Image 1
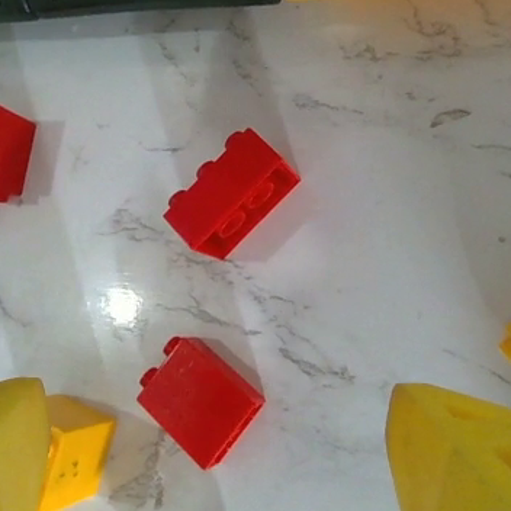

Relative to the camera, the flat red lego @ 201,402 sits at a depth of 21.3 cm.
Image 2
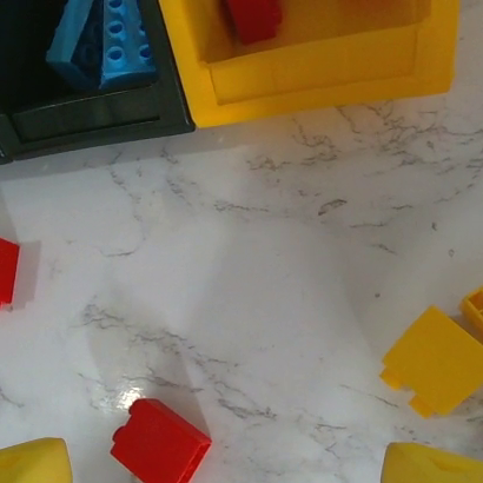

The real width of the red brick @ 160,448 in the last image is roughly 4.1 cm.
